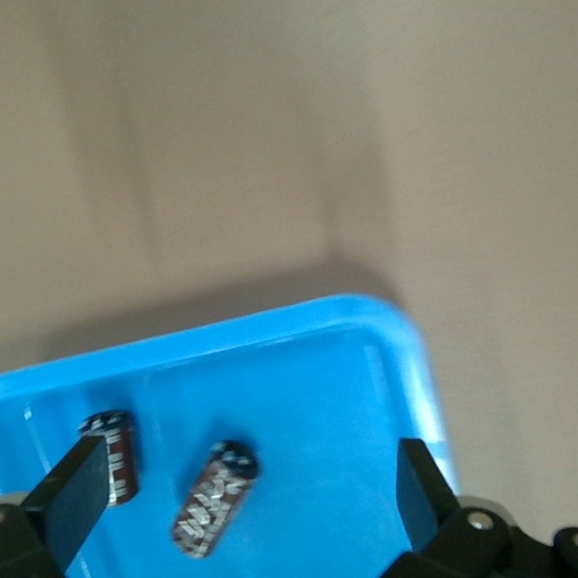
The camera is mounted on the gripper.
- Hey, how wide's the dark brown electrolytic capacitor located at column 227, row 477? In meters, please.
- 0.028 m.
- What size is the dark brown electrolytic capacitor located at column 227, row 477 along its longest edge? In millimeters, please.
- 70 mm.
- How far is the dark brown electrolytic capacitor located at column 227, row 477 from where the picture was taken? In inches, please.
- 10.5 in.
